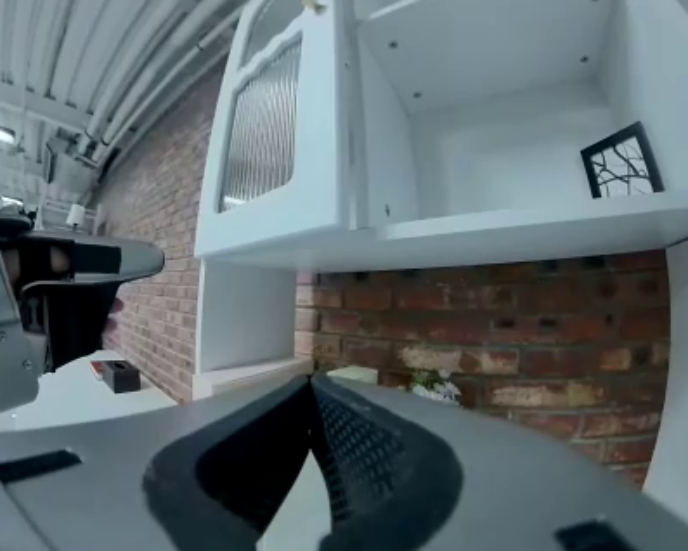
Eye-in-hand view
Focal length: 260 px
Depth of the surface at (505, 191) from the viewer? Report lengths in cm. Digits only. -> 39.2
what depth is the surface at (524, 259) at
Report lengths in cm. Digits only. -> 37.8
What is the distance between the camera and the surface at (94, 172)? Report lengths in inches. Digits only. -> 82.9
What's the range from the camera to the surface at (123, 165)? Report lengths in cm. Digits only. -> 183.0
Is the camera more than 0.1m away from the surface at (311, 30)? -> yep
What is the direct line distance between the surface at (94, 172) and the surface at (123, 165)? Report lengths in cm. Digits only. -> 87.9
